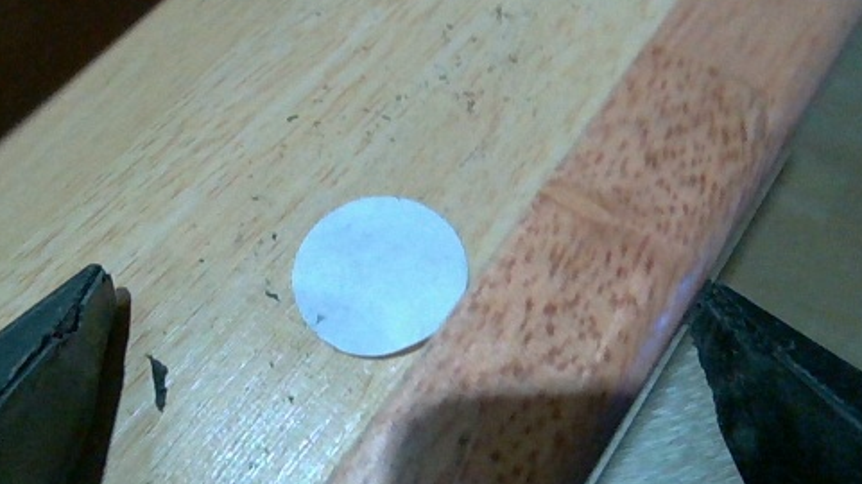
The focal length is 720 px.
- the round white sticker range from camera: 4.0in
